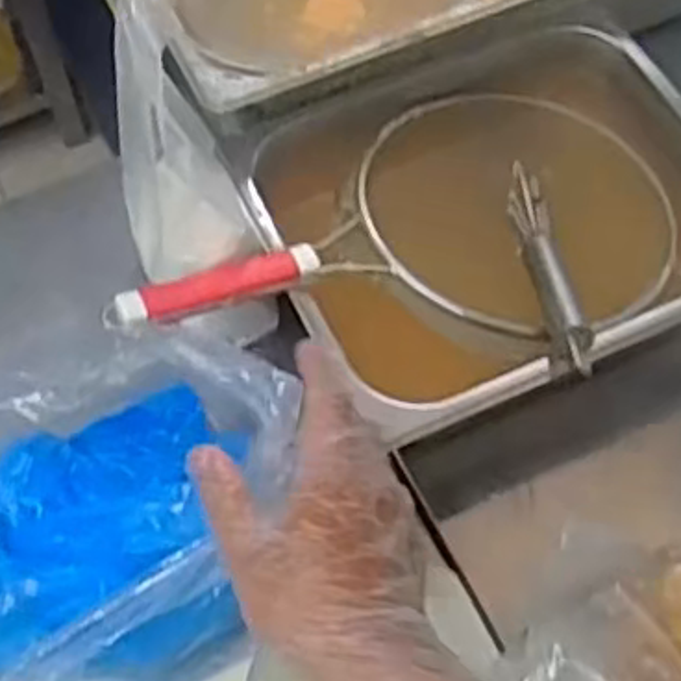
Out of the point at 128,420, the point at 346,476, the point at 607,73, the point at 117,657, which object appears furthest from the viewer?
the point at 607,73

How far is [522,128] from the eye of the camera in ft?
2.646

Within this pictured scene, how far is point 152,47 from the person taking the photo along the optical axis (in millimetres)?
659

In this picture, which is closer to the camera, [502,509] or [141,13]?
[141,13]

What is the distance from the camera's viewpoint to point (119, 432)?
0.724 m

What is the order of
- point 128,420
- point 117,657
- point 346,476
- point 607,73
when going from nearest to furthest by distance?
point 346,476
point 117,657
point 128,420
point 607,73

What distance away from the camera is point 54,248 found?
80.2 centimetres

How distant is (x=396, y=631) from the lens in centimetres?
50.5

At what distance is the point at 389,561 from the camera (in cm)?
54.1

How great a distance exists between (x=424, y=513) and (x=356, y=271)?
0.171 meters

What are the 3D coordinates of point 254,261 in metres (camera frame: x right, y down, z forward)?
(-0.056, -0.051, 0.699)

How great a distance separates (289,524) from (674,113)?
443mm

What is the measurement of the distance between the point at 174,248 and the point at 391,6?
38.3 cm

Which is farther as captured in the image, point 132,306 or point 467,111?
point 467,111

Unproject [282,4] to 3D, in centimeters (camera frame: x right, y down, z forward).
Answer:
(-5.2, -29.7, 94.8)

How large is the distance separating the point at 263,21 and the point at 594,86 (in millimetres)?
310

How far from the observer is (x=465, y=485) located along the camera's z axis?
30.80 inches

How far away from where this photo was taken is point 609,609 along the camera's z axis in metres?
0.606

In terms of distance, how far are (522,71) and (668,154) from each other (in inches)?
4.92

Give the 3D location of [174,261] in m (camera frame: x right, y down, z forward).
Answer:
(-0.106, -0.051, 0.692)

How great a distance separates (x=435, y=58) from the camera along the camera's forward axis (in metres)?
0.814

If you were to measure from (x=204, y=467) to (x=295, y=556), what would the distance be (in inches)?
2.90
